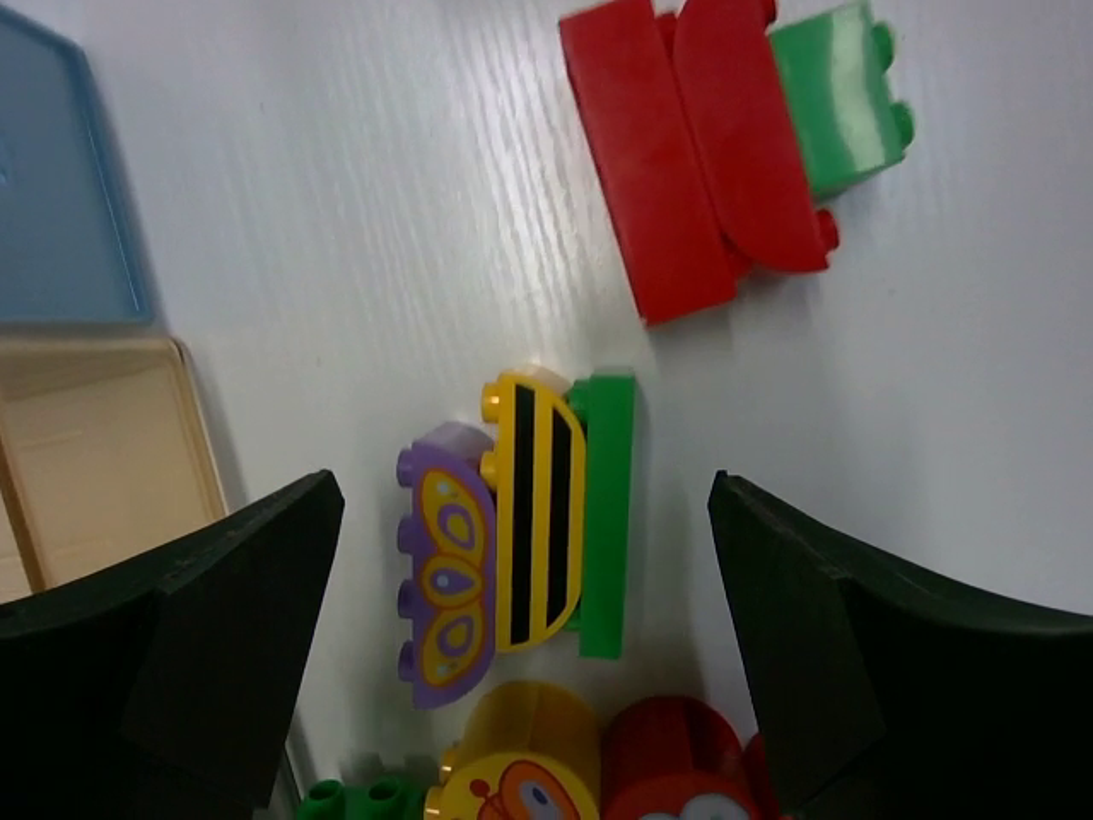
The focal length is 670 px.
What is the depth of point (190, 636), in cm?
9.0
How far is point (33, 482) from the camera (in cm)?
18.9
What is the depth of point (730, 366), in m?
0.169
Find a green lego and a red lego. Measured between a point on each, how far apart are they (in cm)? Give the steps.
Green lego: pixel (832, 55), depth: about 12.9 cm
Red lego: pixel (680, 101), depth: about 13.3 cm
Gap across the image: about 3.0 cm
Depth gap = 13.3 - 12.9 = 0.4 cm
Total distance = sqrt(gap across the image^2 + depth gap^2) = sqrt(3.0^2 + 0.4^2) = 3.0 cm
